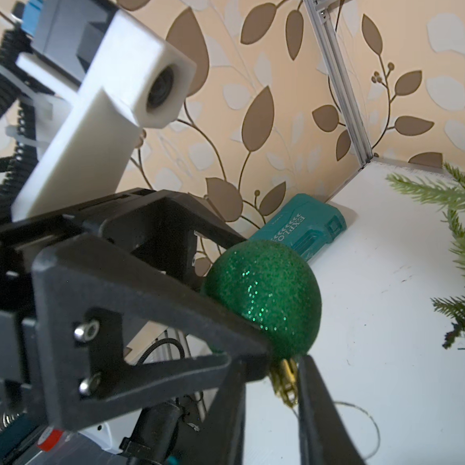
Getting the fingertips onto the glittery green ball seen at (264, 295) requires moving 0 inches left, 0 inches up and 1 inch forward.
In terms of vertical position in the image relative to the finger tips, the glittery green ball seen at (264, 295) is further up.
